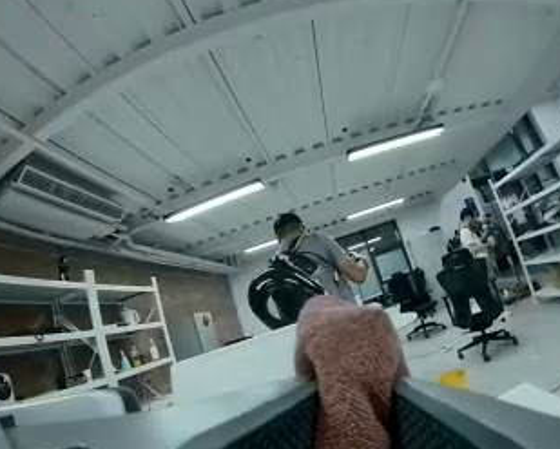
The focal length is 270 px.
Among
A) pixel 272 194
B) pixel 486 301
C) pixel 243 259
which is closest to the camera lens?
pixel 486 301

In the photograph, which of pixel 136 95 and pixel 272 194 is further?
pixel 272 194

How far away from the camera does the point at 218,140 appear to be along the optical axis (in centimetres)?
290.5

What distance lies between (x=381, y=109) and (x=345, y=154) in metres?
0.712

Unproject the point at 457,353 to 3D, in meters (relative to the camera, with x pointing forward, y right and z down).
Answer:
(2.395, 1.903, 1.451)

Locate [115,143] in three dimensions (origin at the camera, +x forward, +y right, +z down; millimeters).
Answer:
(2533, -1582, -760)

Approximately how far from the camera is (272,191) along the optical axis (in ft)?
13.951

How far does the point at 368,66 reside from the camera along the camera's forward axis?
2.222 m

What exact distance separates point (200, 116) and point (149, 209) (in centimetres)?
171.8

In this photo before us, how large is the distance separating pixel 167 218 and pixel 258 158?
50.83 inches

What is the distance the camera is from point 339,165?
396.4 cm

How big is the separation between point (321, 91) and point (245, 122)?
794mm

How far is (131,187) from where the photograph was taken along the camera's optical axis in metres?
3.267

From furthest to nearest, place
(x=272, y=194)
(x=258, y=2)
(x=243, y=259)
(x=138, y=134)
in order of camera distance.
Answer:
(x=243, y=259) → (x=272, y=194) → (x=138, y=134) → (x=258, y=2)

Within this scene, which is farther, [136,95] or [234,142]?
[234,142]

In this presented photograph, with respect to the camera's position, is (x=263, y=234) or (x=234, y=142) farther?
(x=263, y=234)

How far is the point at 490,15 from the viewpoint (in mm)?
1615

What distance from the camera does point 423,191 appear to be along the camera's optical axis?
15.170 feet

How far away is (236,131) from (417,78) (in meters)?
1.932

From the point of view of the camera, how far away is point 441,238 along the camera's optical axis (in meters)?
4.388

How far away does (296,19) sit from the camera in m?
1.510

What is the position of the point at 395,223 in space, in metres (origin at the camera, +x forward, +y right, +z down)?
(4.781, 2.137, -0.038)

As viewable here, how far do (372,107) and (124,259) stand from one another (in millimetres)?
4056
